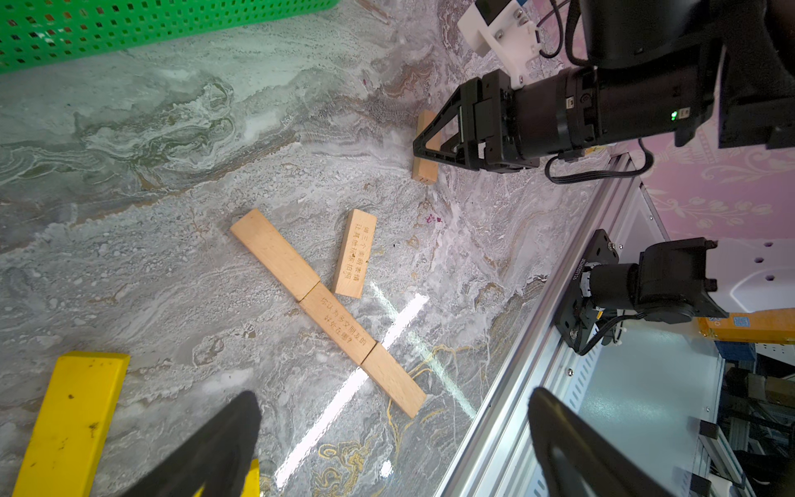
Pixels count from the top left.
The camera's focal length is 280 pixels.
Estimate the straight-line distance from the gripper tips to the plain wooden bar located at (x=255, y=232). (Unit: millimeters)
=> 173 millimetres
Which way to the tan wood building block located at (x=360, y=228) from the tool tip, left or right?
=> left
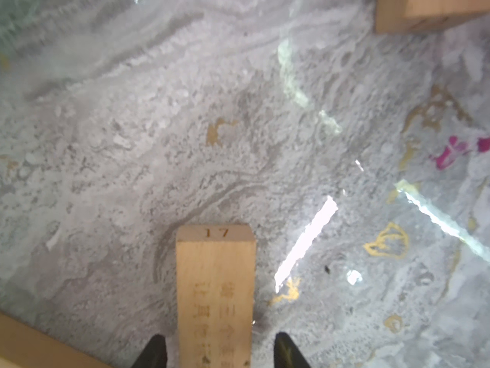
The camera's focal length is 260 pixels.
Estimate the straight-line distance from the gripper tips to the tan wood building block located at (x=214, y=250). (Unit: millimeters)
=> 40 millimetres
